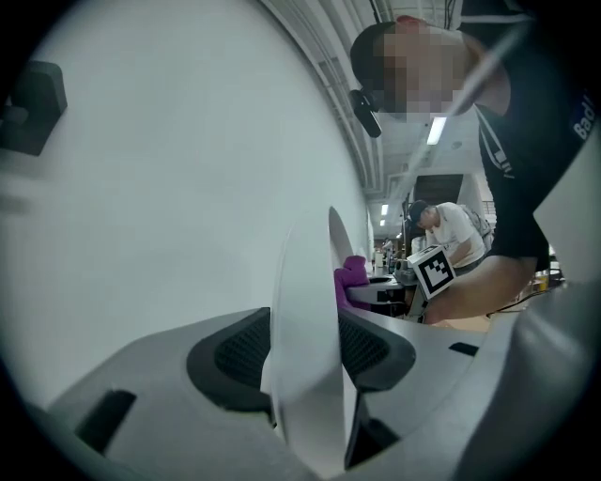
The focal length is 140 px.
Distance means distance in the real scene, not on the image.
Query: Can you estimate how far pixel 315,343 is from pixel 256,191? Tell me briefly.
Result: Pixel 256,191 and pixel 315,343 are 16.4 inches apart.
Query: Depth estimate for pixel 417,287, please. Tell me briefly.
Result: In camera coordinates, pixel 417,287 has a depth of 7.1 inches.
Query: what depth is pixel 256,191 at
Tell me briefly.
Result: The depth at pixel 256,191 is 16.0 inches.
Query: How far off is pixel 417,313 from whoever took this picture? Tell me briefly.
Result: Pixel 417,313 appears at a camera distance of 7.1 inches.
Query: Report the depth value at pixel 224,149. Tell me briefly.
Result: Pixel 224,149 sits 11.8 inches from the camera.
Query: Guess how far pixel 174,282 is from the lens. Tell me briefly.
Result: Measured from the camera, pixel 174,282 is 8.2 inches away.
Query: What distance separates pixel 288,191 from the camera? Tell me briefly.
Result: The camera sees pixel 288,191 at a depth of 21.8 inches.
